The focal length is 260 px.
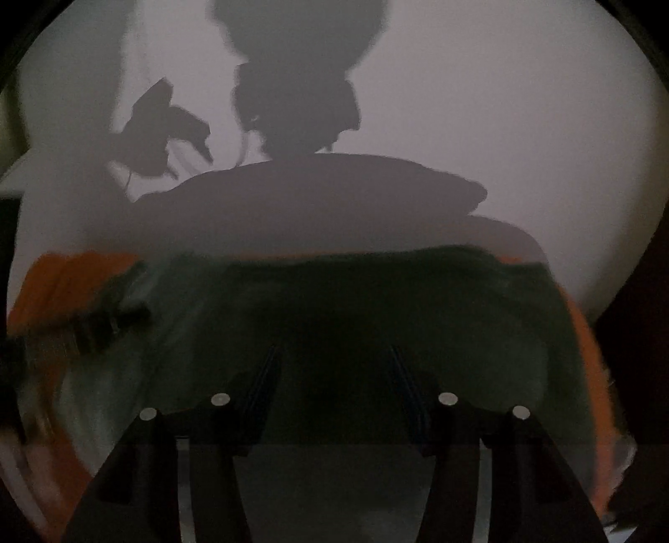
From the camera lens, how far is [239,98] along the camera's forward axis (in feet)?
0.955

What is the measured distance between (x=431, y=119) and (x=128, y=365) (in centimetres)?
45.8

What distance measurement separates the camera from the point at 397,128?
11.95 inches

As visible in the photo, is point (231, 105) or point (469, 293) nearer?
point (469, 293)

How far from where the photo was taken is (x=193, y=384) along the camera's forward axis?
162 mm

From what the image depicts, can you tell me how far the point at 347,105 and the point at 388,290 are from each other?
10.38 inches

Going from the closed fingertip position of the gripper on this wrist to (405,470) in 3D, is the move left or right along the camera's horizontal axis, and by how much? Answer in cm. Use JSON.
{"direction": "right", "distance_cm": 4.1}

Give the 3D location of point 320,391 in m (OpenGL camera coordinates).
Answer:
(-0.008, -0.069, -0.152)

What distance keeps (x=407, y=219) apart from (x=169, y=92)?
47.0 centimetres

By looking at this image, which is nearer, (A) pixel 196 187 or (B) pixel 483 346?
(B) pixel 483 346

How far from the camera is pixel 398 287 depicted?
0.200 m

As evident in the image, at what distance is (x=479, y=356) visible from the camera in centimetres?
14.9

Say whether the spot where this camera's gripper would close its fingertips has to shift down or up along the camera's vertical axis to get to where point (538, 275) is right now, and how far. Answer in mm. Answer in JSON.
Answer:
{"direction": "up", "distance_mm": 43}

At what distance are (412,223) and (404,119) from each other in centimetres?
18.0

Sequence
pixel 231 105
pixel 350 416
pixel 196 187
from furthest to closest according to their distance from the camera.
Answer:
pixel 196 187
pixel 231 105
pixel 350 416

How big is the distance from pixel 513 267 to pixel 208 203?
503 mm

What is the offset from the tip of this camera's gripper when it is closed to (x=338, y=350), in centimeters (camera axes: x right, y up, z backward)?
(0.2, -1.1, -4.3)

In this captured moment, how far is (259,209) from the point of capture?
0.442 m

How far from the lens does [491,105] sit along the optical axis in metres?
0.240

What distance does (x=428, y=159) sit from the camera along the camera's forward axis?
329 mm

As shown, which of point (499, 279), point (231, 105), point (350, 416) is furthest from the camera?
point (231, 105)

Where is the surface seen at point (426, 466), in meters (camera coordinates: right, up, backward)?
(0.054, -0.109, -0.114)

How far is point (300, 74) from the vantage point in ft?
0.855

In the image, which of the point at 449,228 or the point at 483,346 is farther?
the point at 449,228

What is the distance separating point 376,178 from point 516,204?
0.249m

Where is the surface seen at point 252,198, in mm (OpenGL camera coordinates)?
(-145, 148, -426)

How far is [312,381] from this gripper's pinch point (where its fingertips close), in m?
0.042
